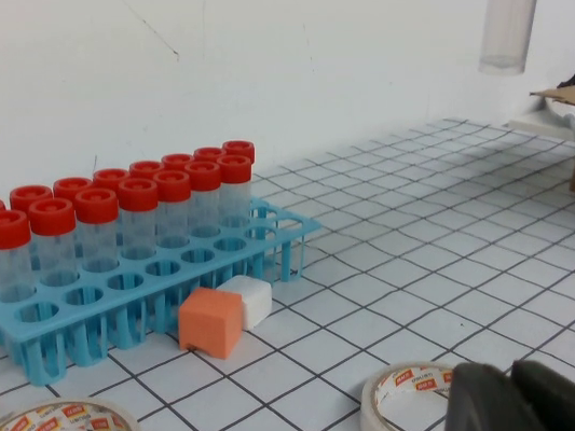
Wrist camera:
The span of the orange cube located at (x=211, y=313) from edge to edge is 4.9 centimetres.
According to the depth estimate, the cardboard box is 83.1 centimetres from the camera.
